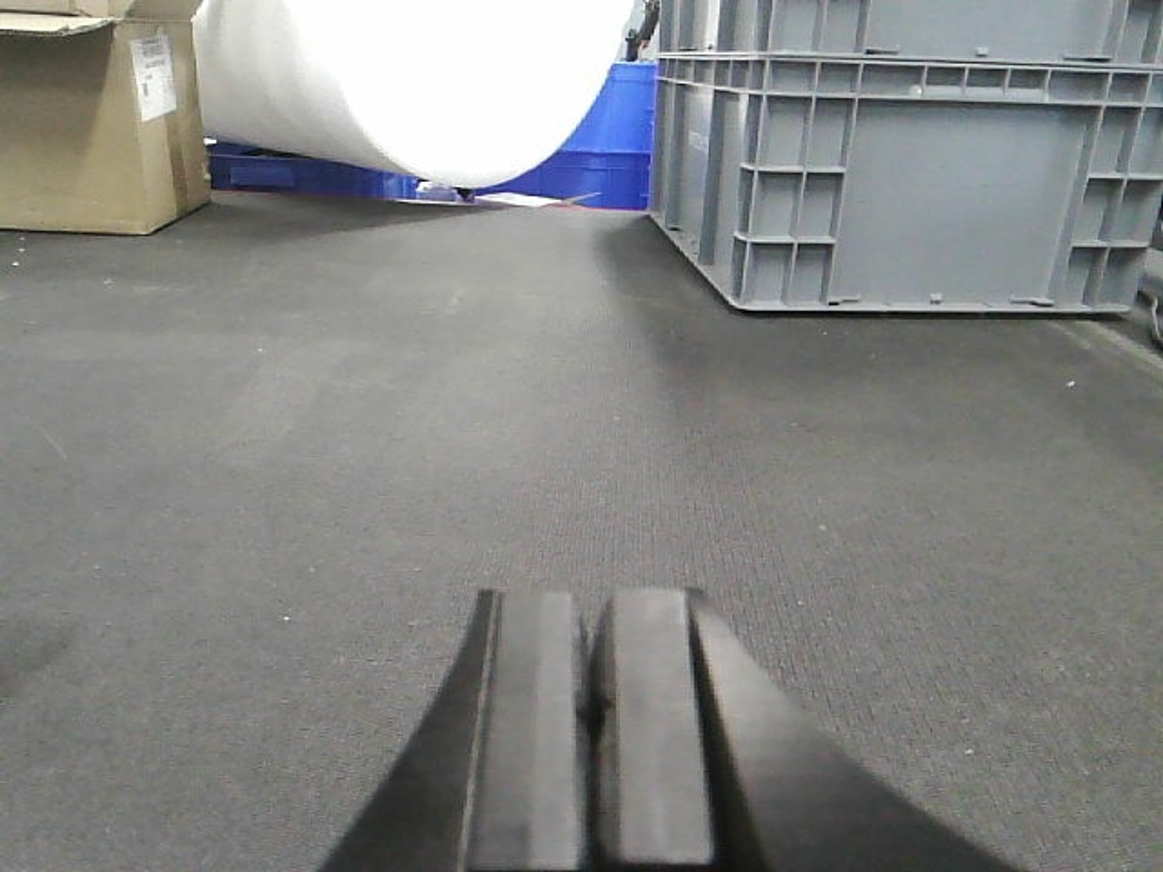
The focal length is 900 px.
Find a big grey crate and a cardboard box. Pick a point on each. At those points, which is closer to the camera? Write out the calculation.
Big grey crate: pixel (878, 186), depth ≈ 81.6 cm
Cardboard box: pixel (102, 153), depth ≈ 104.4 cm
Comparison: 81.6 < 104.4
Closer to the camera: big grey crate
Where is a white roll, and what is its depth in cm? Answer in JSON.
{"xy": [455, 91], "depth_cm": 118.6}
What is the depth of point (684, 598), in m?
0.102
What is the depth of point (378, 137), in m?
1.134
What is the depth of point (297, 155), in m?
1.428
